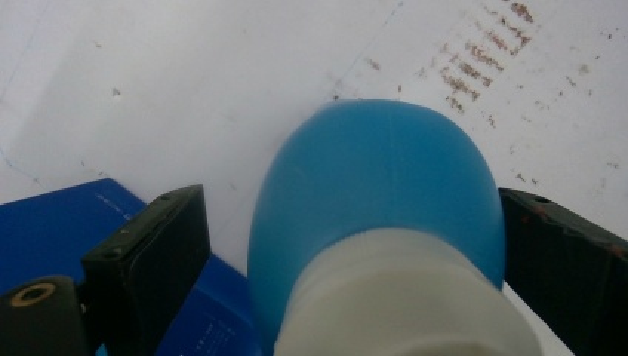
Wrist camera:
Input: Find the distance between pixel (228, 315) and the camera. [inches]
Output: Roughly 7.7 inches
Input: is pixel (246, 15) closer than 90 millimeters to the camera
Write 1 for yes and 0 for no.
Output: 0
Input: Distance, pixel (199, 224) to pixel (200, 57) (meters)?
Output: Roughly 0.156 meters
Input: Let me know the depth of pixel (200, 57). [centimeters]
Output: Roughly 21.2 centimeters
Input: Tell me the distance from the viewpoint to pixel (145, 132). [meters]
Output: Roughly 0.223 meters
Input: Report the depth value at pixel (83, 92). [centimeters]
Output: Roughly 21.9 centimeters
